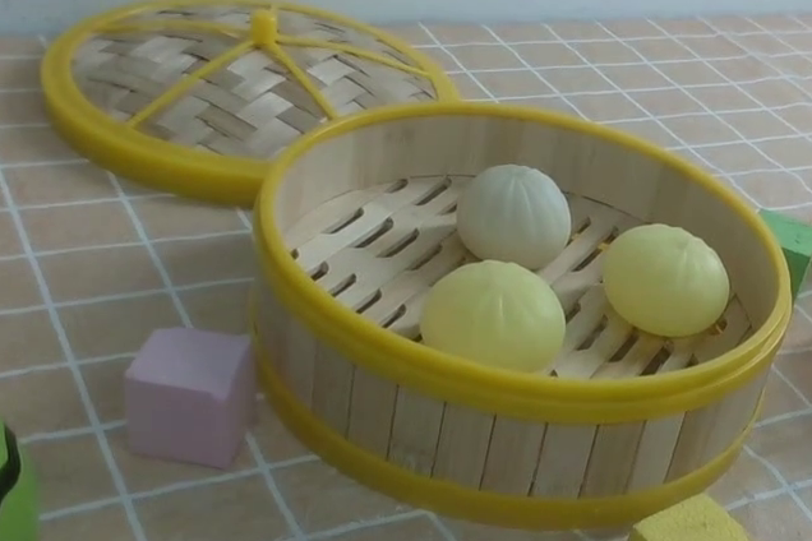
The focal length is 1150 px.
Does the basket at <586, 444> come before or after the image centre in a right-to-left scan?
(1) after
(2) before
2
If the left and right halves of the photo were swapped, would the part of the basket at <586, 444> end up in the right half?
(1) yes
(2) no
2
